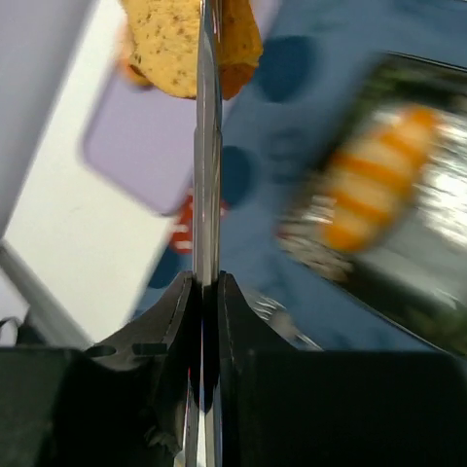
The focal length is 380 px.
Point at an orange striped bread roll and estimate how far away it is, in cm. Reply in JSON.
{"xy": [376, 169], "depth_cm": 29.3}
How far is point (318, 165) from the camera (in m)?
0.342
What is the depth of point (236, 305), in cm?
10.7
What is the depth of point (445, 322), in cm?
28.1
